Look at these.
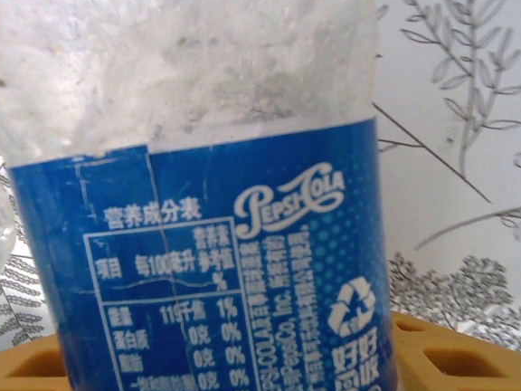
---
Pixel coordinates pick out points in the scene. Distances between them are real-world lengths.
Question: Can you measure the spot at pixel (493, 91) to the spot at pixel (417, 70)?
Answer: around 0.019 metres

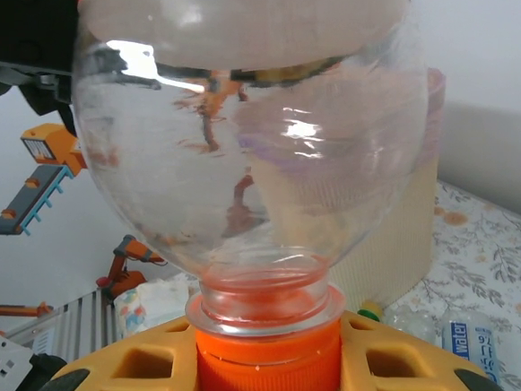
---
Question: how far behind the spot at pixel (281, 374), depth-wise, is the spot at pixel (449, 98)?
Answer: around 0.634 metres

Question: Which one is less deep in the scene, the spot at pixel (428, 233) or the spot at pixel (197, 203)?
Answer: the spot at pixel (197, 203)

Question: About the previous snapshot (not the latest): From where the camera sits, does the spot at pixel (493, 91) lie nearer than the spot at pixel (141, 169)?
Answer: no

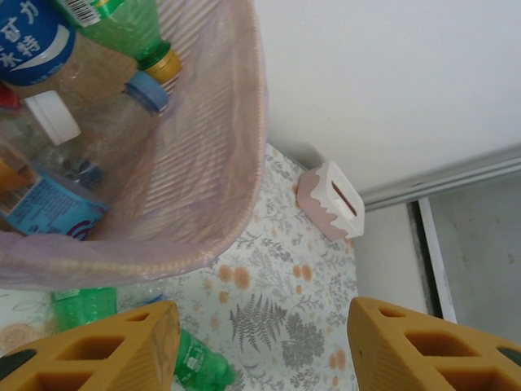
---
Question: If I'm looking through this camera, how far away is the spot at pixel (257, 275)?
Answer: around 0.601 metres

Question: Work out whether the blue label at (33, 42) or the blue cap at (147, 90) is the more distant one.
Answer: the blue cap

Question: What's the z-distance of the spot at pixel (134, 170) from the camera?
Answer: around 0.260 metres

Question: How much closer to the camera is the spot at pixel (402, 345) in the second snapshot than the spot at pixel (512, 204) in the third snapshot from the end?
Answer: 0.024 metres

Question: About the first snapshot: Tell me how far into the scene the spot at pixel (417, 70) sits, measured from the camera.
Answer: around 0.088 metres

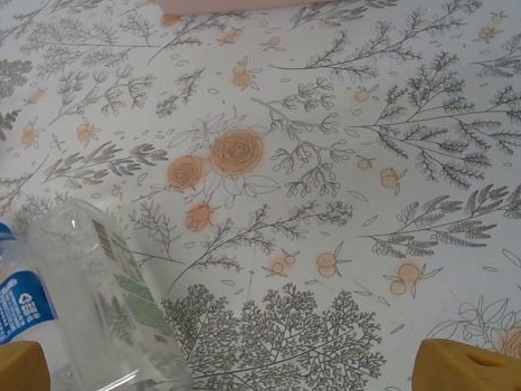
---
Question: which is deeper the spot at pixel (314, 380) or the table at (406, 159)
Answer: the table at (406, 159)

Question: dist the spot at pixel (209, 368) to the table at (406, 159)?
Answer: around 0.181 metres

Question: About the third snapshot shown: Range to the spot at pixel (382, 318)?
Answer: around 0.076 metres

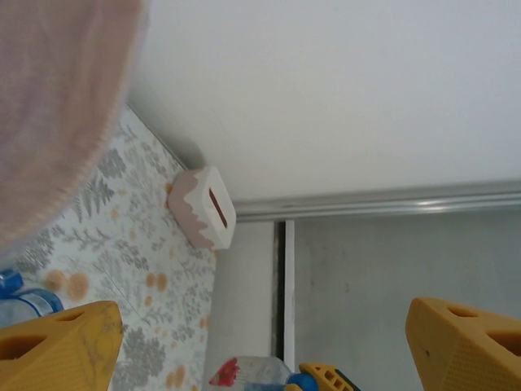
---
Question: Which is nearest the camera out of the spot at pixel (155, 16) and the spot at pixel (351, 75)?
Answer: the spot at pixel (155, 16)

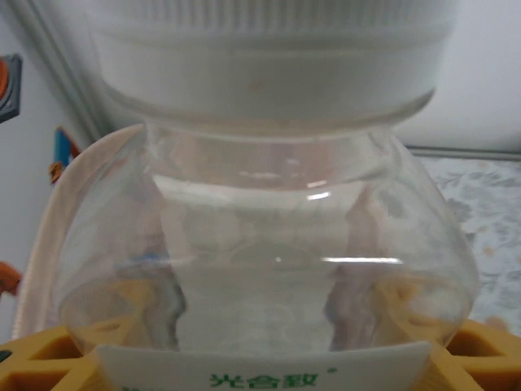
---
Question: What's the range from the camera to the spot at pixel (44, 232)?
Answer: around 0.226 metres

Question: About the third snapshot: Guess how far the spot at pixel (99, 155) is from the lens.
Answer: around 0.239 metres

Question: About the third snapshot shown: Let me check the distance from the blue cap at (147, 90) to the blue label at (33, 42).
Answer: around 0.074 metres

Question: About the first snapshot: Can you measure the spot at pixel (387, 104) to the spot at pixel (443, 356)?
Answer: around 0.058 metres

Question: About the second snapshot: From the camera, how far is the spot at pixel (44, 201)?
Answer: around 0.641 metres

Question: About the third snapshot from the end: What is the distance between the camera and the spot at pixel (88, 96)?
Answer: around 0.377 metres

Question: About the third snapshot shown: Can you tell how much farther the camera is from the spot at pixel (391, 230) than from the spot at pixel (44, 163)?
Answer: around 0.823 metres

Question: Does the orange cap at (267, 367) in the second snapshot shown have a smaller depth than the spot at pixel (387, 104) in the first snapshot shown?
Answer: yes

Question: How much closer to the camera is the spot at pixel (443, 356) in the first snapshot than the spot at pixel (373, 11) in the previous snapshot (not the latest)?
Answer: 0.396 metres

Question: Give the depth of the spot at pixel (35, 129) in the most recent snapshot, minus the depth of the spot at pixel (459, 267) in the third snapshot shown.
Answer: -0.394 metres

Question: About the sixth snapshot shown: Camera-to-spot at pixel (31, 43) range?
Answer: around 0.435 metres

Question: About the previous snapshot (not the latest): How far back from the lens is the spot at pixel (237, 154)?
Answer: around 0.819 metres

